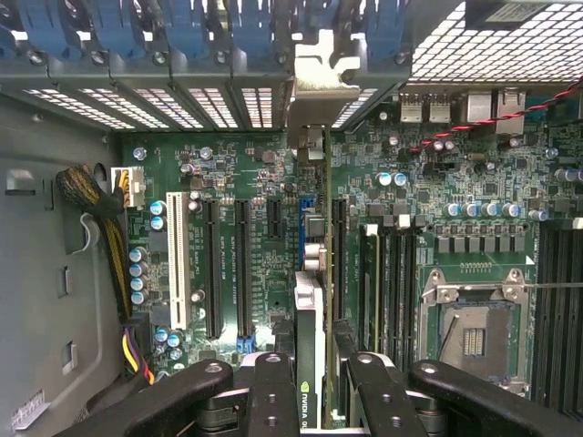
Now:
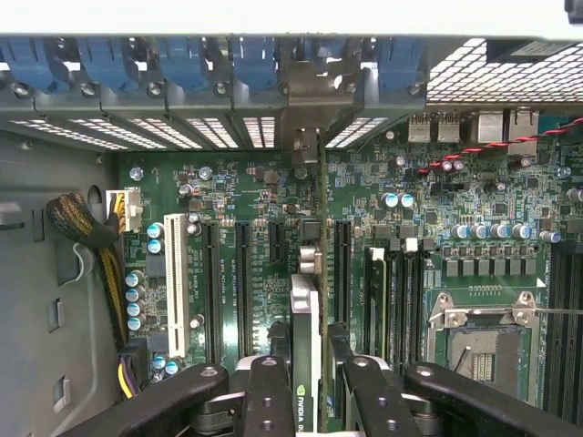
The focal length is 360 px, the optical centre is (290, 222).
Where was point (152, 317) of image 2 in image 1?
[155, 292]
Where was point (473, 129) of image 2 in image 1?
[463, 110]
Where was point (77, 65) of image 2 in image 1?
[88, 35]
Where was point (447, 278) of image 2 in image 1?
[439, 255]
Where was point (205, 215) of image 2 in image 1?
[206, 193]
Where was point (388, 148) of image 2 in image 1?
[382, 130]
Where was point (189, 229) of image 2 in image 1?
[191, 206]
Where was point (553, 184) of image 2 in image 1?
[541, 164]
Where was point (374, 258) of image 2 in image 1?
[368, 233]
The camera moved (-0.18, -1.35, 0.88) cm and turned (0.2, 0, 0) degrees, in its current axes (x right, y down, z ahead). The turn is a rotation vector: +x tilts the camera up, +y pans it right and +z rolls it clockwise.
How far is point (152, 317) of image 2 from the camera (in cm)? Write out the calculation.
Same point in image 1: (155, 292)
Lens distortion: small
With the camera's turn undone = (155, 292) rotated by (-0.2, 0, 0) degrees = (155, 293)
Shift in y = 293 - 317 = -24 px
Pixels from centre = 293 - 222 = 71 px
Depth = (focal length × move down - pixels from centre × move ahead) / shift = (360 × (-1.35) - 71 × 0.88) / (-24) = (-486 - 62.48) / (-24) = -548.48 / (-24) = 22.9 cm
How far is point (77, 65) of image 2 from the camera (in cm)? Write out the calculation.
Same point in image 1: (88, 35)
Lens distortion: small
With the camera's turn undone = (88, 35) rotated by (-0.2, 0, 0) degrees = (88, 37)
Shift in y = 37 - 65 = -28 px
Pixels from centre = 37 - 222 = -185 px
Depth = (focal length × move down - pixels from centre × move ahead) / shift = (360 × (-1.35) - (-185) × 0.88) / (-28) = (-486 - (-162.8)) / (-28) = -323.2 / (-28) = 11.5 cm
